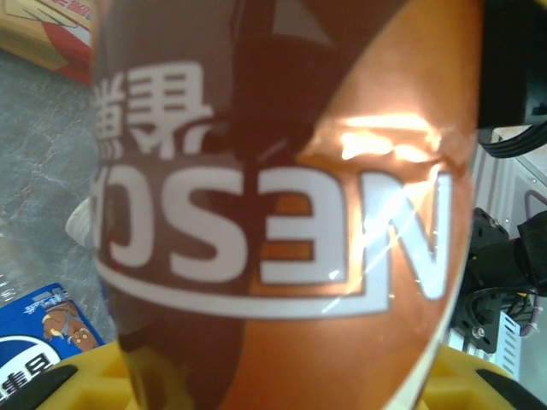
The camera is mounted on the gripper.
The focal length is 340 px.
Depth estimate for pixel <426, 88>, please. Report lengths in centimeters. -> 6.1 centimeters
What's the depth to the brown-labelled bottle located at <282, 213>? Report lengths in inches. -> 2.1 inches
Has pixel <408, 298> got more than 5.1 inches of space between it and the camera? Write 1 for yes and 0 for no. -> 0
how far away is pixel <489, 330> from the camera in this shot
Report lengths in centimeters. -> 40.8 centimeters
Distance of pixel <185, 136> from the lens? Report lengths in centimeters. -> 5.7 centimeters
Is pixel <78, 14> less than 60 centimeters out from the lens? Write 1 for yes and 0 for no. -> 1
